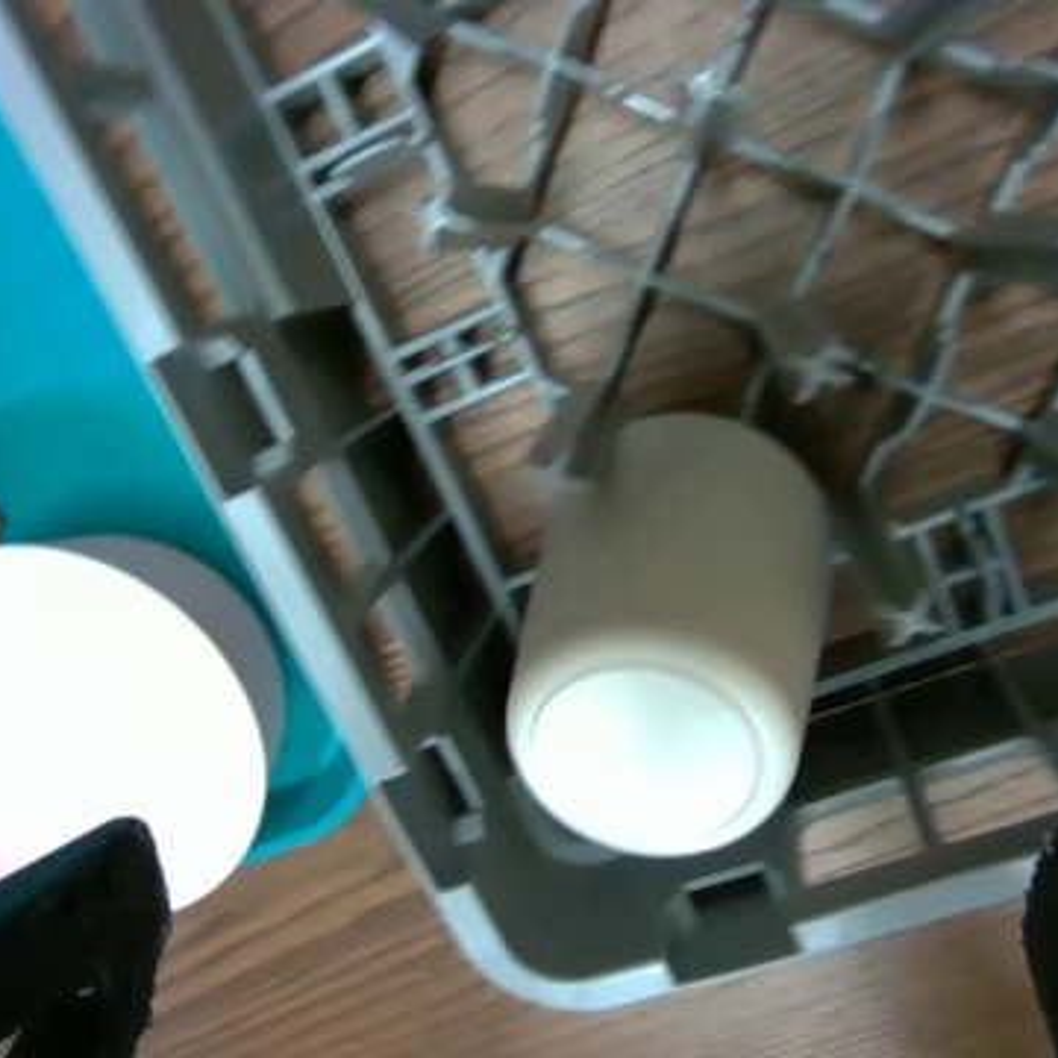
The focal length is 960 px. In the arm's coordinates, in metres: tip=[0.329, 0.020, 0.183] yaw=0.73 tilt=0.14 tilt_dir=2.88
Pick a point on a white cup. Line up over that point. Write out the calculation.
White cup: pixel (671, 636)
Spot straight below the gripper: (633, 543)
Offset right in the image ≈ 0.008 m
Offset up in the image ≈ -0.010 m
Image right, in the arm's axes = (cos(yaw), sin(yaw)) = (cos(0.73), sin(0.73)) = (0.745, 0.667)
Image up, in the arm's axes = (-sin(yaw), cos(yaw)) = (-0.667, 0.745)
Move = offset right × image right + offset up × image up = 0.008 × (0.745, 0.667) + (-0.010) × (-0.667, 0.745) = (0.013, -0.002) m
Target = tip + move = (0.329, 0.020) + (0.013, -0.002) = (0.342, 0.018) m
Distance to move = √(0.013² + (-0.002)²) = 0.013 m
Lined up before the move (within 0.02 m)? 0.013 < 0.02, so yes
